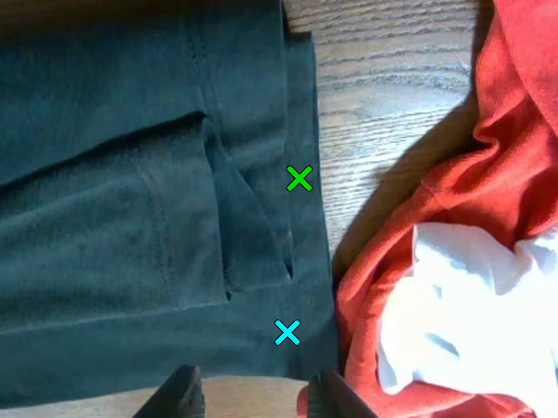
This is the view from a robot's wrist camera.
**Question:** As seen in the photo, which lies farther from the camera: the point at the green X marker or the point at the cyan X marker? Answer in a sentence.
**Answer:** Between the point at the green X marker and the point at the cyan X marker, the greater distance from the camera belongs to the point at the cyan X marker.

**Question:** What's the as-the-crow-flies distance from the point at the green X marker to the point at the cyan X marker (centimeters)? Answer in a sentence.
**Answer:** The estimated distance from the point at the cyan X marker to the point at the green X marker is 8.3cm.

